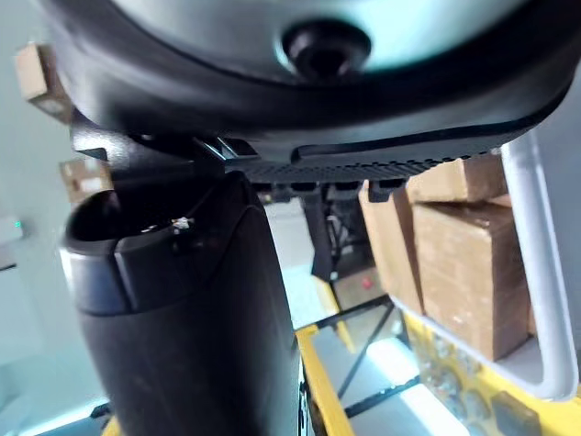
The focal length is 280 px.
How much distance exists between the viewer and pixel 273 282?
82mm

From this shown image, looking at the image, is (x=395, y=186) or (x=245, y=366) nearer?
(x=245, y=366)

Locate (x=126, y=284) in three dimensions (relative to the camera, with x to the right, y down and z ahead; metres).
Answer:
(-0.028, 0.011, 0.048)

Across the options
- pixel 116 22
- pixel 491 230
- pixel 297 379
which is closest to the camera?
pixel 116 22

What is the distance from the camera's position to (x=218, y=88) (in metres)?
0.051

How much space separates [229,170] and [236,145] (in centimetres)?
1.5

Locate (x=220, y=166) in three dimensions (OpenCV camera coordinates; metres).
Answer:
(-0.017, -0.013, 0.070)

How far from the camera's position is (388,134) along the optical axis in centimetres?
6.0

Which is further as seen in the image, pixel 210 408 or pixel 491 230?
pixel 491 230

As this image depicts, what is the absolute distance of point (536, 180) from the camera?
0.268 metres

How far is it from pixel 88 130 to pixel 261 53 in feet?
0.151

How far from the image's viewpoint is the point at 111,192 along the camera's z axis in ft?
0.227

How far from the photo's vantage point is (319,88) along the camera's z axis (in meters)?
0.052

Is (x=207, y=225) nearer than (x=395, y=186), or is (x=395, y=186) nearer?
(x=207, y=225)

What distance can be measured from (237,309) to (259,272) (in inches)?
0.55

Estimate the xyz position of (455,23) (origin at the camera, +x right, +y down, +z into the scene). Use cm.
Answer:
(2.6, -3.1, 4.4)

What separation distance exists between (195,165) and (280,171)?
0.030 meters

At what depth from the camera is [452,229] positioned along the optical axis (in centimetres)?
38.0

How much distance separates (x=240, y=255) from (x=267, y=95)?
1.36 inches

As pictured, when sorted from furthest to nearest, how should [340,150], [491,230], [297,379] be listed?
[491,230], [297,379], [340,150]

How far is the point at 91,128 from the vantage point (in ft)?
0.213

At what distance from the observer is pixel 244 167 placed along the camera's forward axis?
82 mm
